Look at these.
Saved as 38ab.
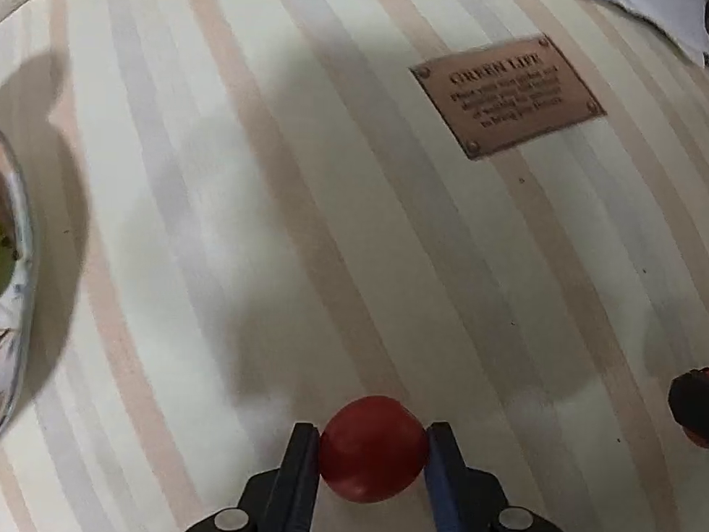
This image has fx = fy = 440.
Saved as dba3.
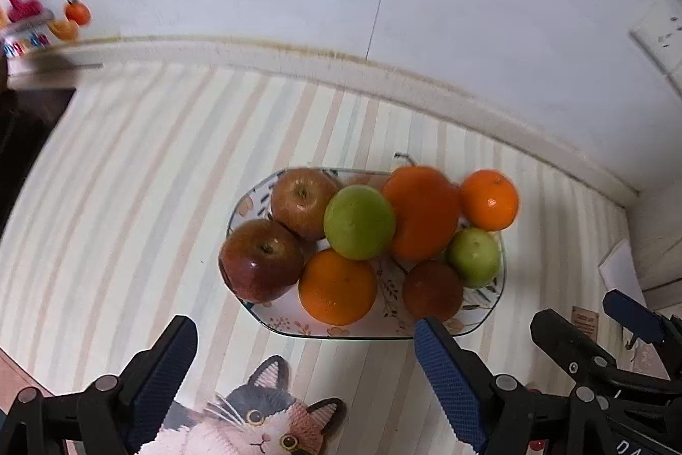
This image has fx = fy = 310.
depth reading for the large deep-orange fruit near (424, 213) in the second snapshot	23.3 centimeters
